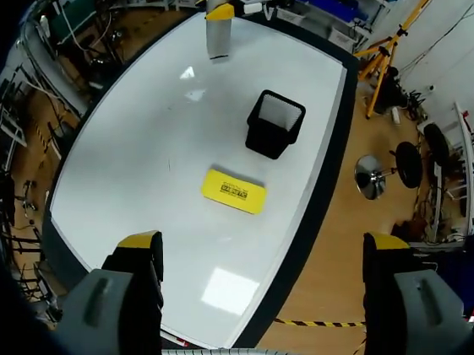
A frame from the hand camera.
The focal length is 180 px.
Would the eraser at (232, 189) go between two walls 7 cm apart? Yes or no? Yes.
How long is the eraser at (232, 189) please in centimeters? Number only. 11.0
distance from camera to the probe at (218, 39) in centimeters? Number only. 29.5
